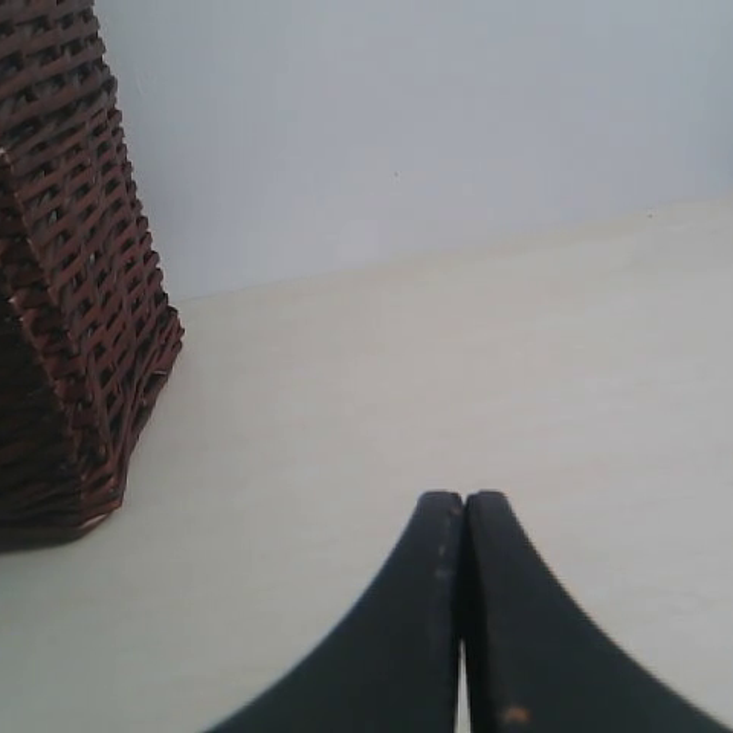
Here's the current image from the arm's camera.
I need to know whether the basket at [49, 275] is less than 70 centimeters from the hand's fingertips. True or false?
true
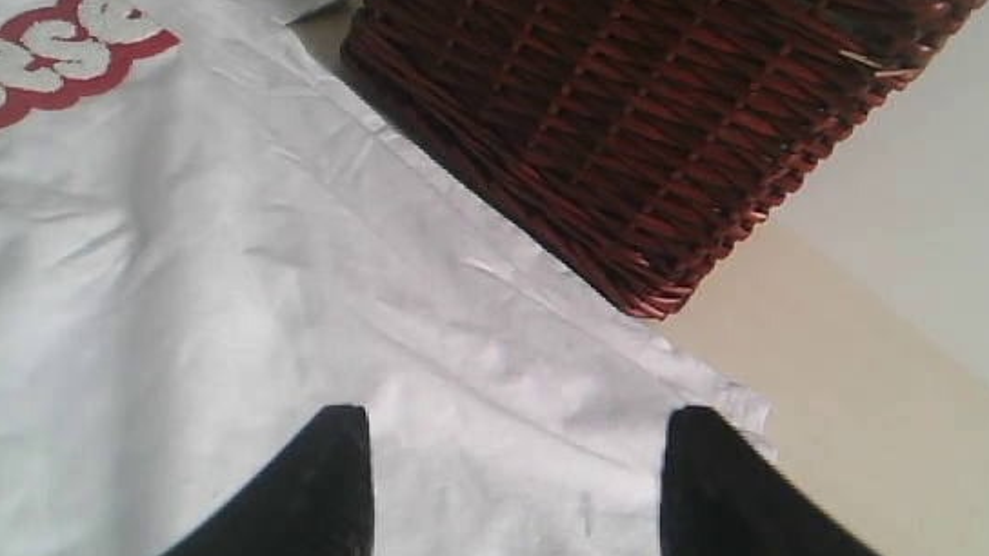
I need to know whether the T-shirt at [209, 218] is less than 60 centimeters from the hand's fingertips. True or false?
true
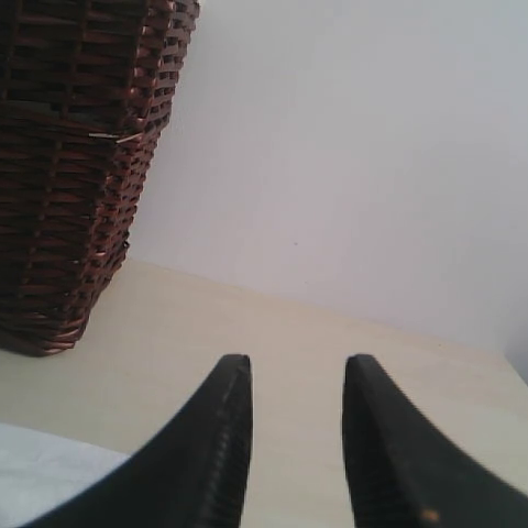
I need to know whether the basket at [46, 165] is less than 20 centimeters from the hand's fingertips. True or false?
false
